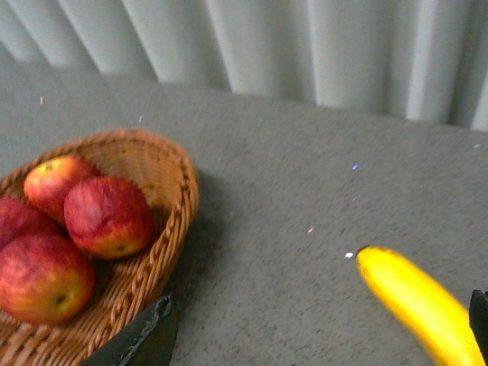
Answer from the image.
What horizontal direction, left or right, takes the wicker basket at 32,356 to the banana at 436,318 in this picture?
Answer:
right
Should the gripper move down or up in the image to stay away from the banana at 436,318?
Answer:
up
